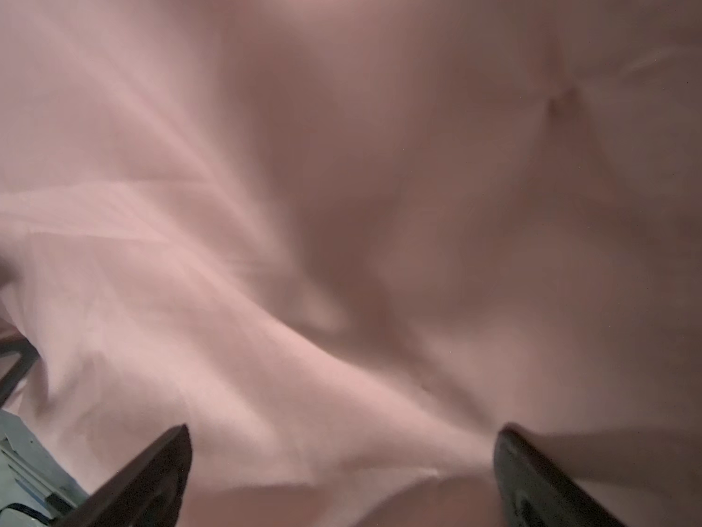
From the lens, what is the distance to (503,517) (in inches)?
3.84

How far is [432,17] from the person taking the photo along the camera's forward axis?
6.9 cm

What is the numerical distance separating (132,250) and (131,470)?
94 millimetres

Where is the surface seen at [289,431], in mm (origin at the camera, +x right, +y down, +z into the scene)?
(-25, 65, 128)

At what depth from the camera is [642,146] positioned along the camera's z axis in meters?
0.065

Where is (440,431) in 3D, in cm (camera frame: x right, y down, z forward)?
(2.8, 5.0, 10.0)

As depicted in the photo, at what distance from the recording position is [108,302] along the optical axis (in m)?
0.162

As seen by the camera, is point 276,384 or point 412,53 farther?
point 276,384

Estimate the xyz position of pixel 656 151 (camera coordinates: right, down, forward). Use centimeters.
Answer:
(6.1, -2.1, 6.4)

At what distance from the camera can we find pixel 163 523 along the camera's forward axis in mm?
74

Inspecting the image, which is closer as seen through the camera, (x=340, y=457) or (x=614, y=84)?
(x=614, y=84)

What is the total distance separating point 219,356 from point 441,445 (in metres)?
0.094

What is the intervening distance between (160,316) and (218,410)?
1.93 inches

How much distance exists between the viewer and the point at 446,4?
0.068 meters

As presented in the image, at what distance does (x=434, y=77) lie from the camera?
0.073 meters

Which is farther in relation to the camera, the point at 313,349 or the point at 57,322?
the point at 57,322

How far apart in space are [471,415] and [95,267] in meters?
0.180

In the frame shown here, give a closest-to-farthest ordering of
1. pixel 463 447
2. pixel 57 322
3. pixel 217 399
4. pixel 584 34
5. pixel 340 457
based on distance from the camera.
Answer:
pixel 584 34 → pixel 463 447 → pixel 340 457 → pixel 217 399 → pixel 57 322

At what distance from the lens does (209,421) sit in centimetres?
14.8

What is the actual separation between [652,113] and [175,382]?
0.191m

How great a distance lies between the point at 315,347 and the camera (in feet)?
0.379

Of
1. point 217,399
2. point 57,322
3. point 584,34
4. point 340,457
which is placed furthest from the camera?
point 57,322

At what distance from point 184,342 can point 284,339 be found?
0.183 feet
